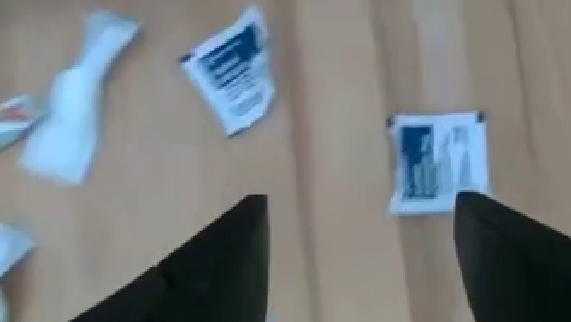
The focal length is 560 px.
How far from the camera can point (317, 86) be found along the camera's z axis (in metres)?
0.276

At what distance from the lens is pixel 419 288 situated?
26.8 centimetres

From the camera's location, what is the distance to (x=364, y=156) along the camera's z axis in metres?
0.272

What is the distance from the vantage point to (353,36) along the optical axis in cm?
27.6

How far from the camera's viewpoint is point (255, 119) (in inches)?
10.84

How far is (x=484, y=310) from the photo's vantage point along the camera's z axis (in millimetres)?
93

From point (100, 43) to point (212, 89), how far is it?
0.062 meters

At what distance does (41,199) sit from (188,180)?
0.074 metres

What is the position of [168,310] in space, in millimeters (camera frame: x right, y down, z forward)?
(-13, 17, 65)

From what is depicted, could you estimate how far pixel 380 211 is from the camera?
271 millimetres

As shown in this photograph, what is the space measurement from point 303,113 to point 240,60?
0.042 m

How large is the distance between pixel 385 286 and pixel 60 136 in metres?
0.176

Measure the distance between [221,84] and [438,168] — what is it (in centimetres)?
11.5

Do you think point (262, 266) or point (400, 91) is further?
point (400, 91)

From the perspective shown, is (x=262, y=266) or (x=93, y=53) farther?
(x=93, y=53)

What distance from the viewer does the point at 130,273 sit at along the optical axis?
0.277 metres

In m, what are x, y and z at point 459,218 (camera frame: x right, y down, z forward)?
(0.032, 0.011, 0.103)

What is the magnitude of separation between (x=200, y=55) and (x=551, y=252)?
0.746 ft

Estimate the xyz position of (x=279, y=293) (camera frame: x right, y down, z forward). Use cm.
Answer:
(-0.3, 6.3, 27.2)

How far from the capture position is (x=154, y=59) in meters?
0.282
